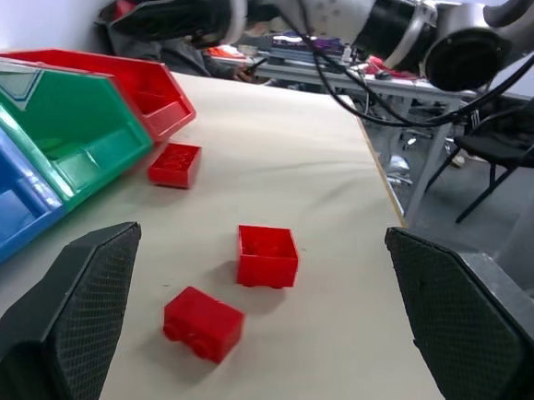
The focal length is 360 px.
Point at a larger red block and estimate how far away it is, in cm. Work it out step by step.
Position in the image: (203, 323)
Endpoints: (165, 307), (236, 342)
Size in the image = √((236 - 165)² + (342 - 307)²) = 79 px
Actual size ≈ 3.6 cm
Depth = focal length × actual size / size in the image = 360 × 3.6 / 79 = 16.4 cm
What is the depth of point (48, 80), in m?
0.298
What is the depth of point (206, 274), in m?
0.213
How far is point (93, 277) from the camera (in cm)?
7.0
